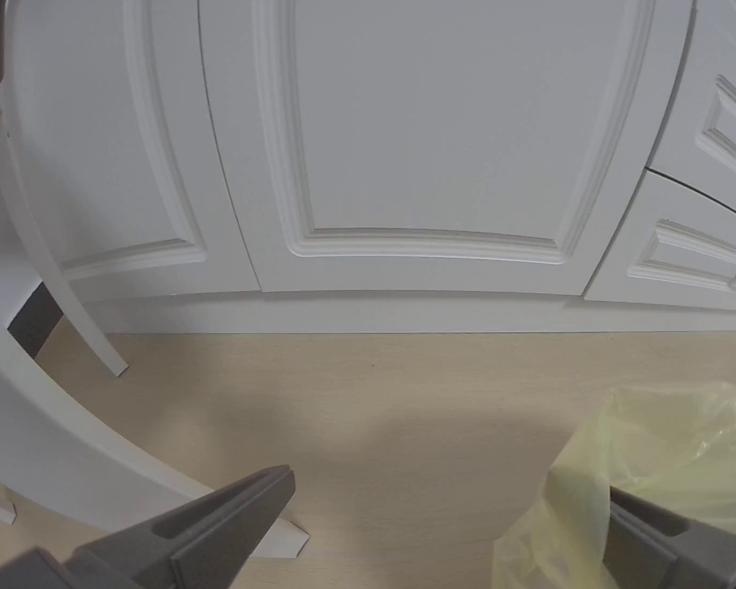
the spot at (194, 421) / the spot at (297, 184) distance (metres) = 0.29
the spot at (610, 271) distance from viewpoint (metres) = 0.27
depth to the spot at (346, 498) (metres) = 0.22
the spot at (297, 184) depth (metres) = 0.25
